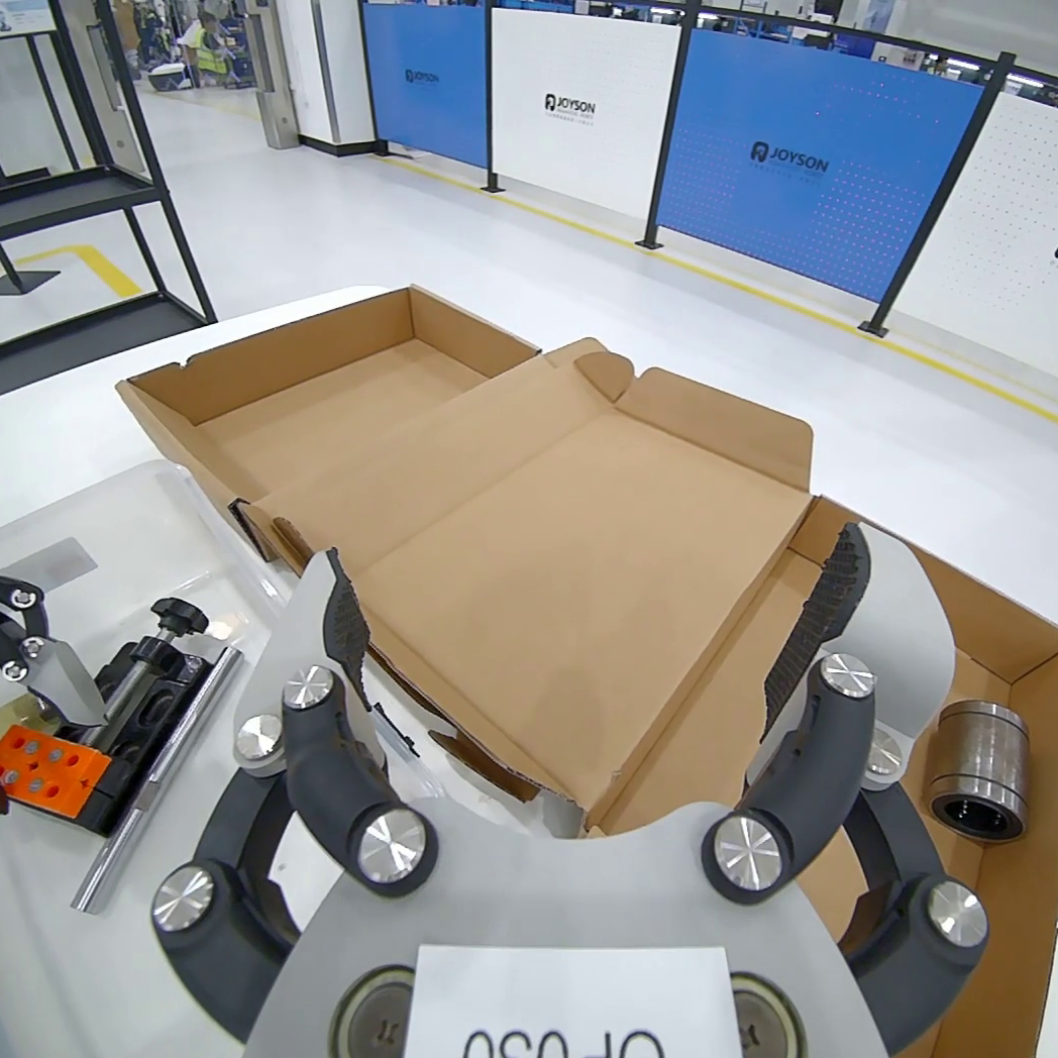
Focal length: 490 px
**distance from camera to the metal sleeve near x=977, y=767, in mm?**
274 millimeters or so.

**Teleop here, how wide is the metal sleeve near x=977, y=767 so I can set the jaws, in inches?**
2 inches or so.

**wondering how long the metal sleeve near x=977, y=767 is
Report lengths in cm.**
Around 8 centimeters, longest side.

